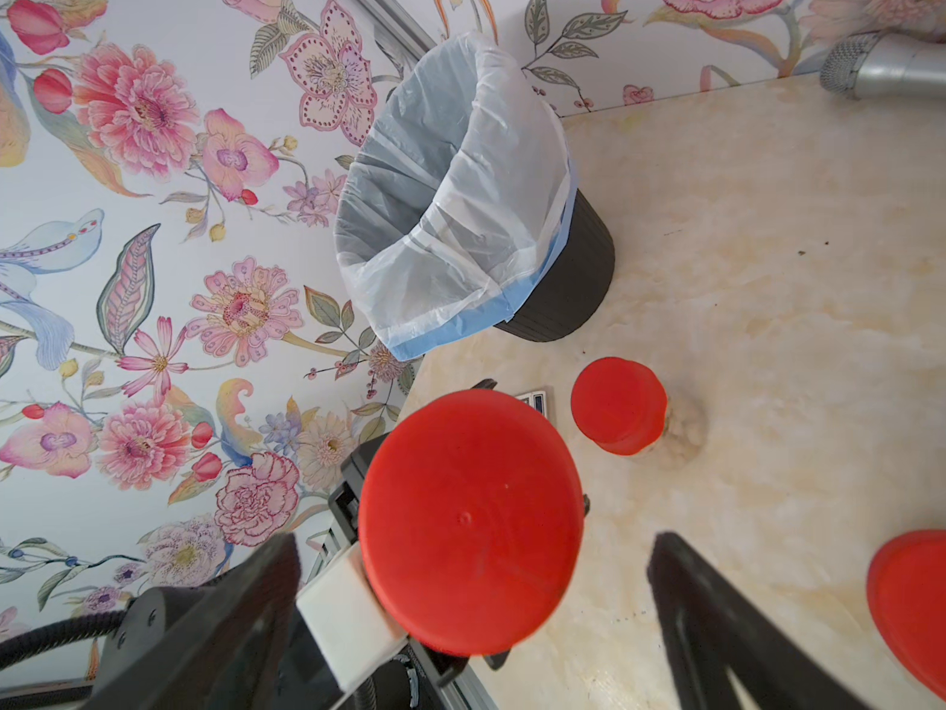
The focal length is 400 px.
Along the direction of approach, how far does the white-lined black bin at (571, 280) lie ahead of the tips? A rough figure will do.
About 37 centimetres.
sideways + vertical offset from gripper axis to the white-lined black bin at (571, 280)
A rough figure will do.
It's 11 centimetres right and 6 centimetres down.
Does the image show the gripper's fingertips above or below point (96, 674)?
The gripper's fingertips appear above point (96, 674) in the image.
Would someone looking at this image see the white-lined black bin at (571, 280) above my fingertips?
Yes.
